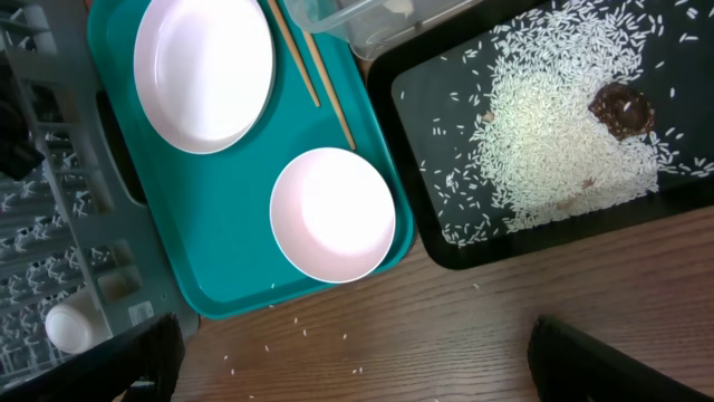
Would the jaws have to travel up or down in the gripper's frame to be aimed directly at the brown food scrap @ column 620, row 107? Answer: You'd move up.
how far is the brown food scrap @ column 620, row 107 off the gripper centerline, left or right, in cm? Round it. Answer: About 20 cm right, I think.
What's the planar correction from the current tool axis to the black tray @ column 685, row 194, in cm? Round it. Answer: The gripper should go 24 cm right and 3 cm down.
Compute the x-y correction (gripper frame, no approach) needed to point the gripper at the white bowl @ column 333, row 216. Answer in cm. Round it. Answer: It's 2 cm left and 9 cm down.
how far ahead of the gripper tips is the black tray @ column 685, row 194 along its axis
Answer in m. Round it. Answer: The black tray @ column 685, row 194 is 0.16 m ahead.
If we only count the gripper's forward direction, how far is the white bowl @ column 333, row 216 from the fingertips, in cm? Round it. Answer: I'd say 25 cm.
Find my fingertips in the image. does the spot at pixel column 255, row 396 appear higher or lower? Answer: In the image, the spot at pixel column 255, row 396 appears lower than the fingertips.
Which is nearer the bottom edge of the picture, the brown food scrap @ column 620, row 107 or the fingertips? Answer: The fingertips are closer to the bottom edge than the brown food scrap @ column 620, row 107.
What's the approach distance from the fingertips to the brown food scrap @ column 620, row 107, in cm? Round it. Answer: 20 cm forward.
